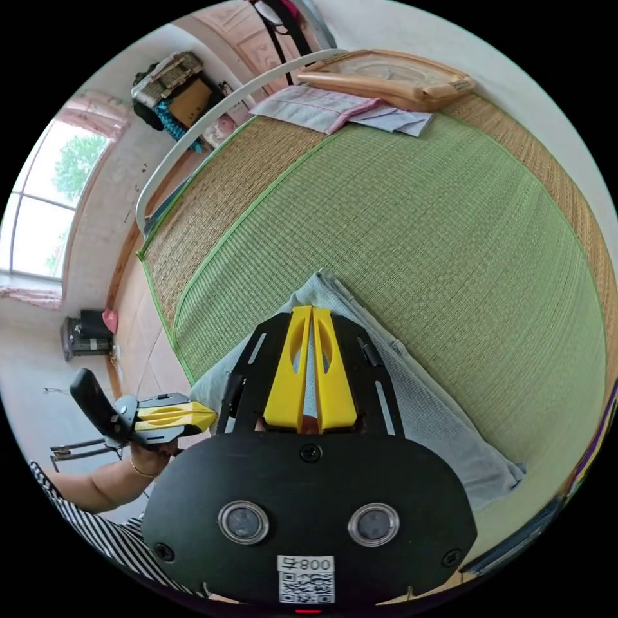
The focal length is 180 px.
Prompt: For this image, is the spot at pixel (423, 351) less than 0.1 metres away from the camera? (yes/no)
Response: No

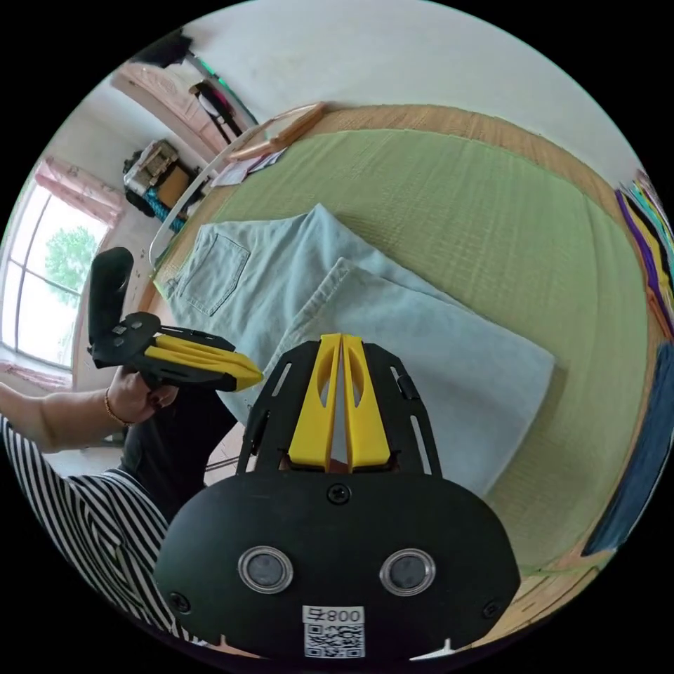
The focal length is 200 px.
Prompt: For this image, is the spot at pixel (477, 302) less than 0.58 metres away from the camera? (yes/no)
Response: Yes

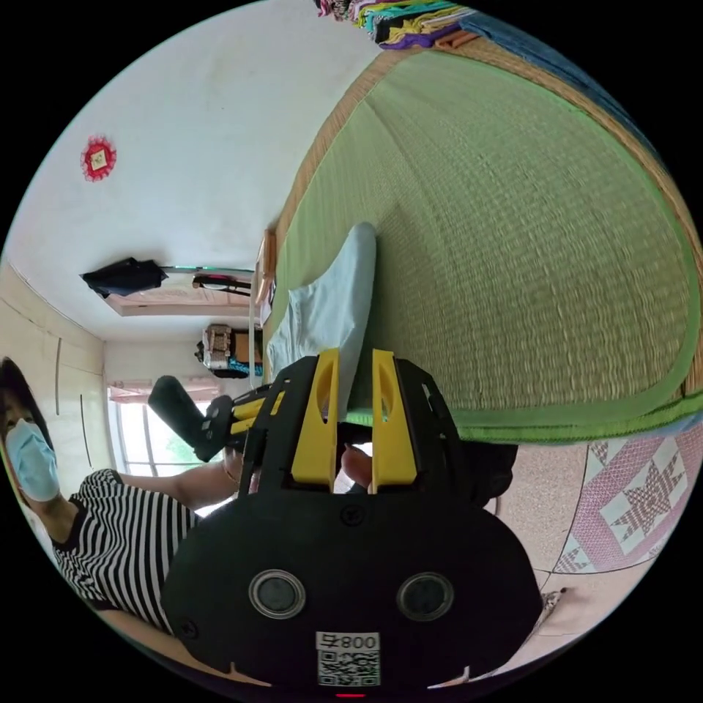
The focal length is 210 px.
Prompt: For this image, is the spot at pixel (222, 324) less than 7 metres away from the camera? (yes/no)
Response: Yes

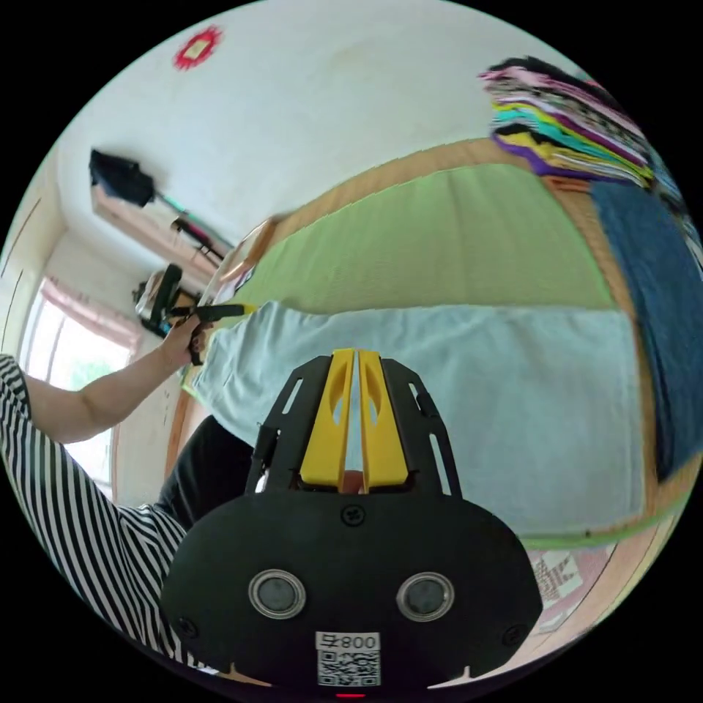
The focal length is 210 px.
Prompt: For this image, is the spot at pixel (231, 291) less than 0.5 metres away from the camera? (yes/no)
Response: No

